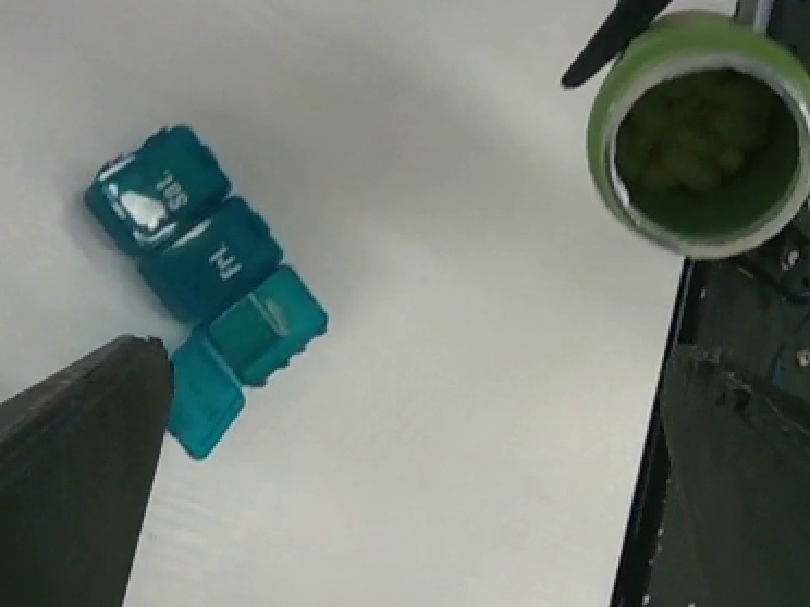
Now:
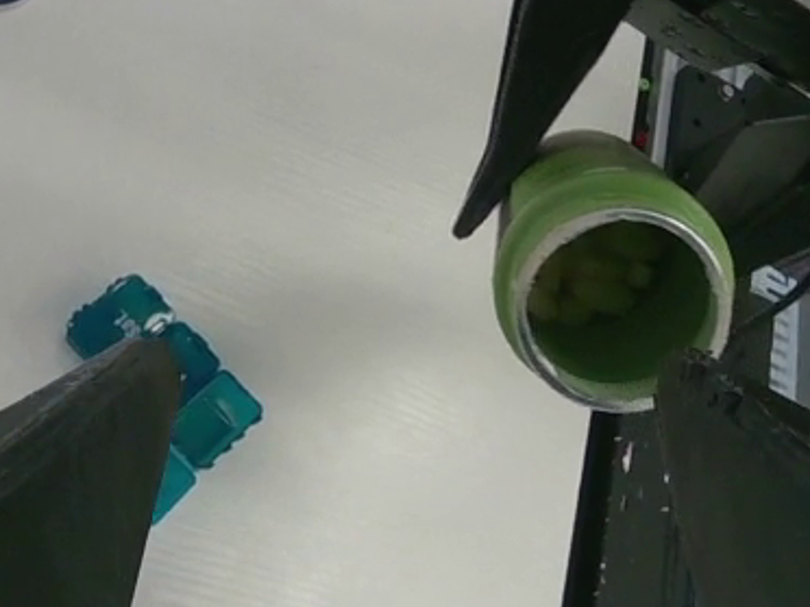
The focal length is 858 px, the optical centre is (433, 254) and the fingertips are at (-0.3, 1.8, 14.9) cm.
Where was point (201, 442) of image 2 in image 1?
[250, 353]
